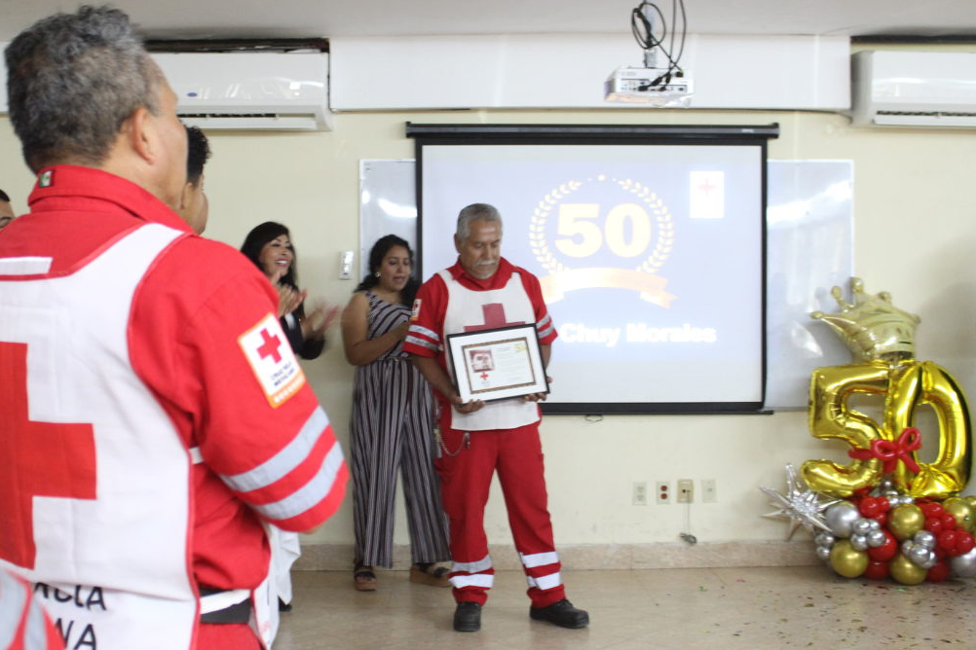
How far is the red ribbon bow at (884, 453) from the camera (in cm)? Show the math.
Edge pixels: (850, 449), (918, 449)
True span ~ 30.8 cm
Span in pixels = 918 - 850 = 68 px
Focal length ~ 840 px
Distance from the camera = focal length * true span / span in pixels = 840 * 30.8 / 68 = 380.5 cm
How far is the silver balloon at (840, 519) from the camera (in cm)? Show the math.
Edge pixels: (842, 500), (842, 538)
True span ~ 17.2 cm
Span in pixels = 538 - 500 = 38 px
Distance from the camera = focal length * true span / span in pixels = 840 * 17.2 / 38 = 380.2 cm
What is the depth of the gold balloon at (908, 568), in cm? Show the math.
Edge pixels: (891, 561), (922, 582)
True span ~ 16.5 cm
Span in pixels = sqrt((922 - 891)**2 + (582 - 561)**2) = 37 px
Distance from the camera = focal length * true span / span in pixels = 840 * 16.5 / 37 = 374.6 cm
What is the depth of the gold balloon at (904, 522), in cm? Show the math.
Edge pixels: (888, 522), (924, 522)
True span ~ 16.1 cm
Span in pixels = 924 - 888 = 36 px
Distance from the camera = focal length * true span / span in pixels = 840 * 16.1 / 36 = 375.7 cm
